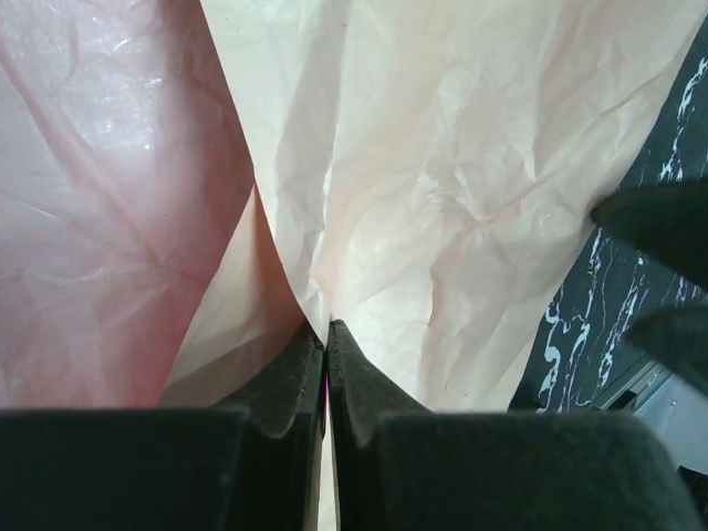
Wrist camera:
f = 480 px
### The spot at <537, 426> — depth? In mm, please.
33 mm

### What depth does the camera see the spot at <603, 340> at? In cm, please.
41 cm

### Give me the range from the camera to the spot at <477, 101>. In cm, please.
17 cm

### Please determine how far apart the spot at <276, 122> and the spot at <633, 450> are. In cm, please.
11 cm

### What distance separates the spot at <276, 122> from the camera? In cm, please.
13 cm

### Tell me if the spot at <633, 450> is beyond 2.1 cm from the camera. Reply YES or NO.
YES

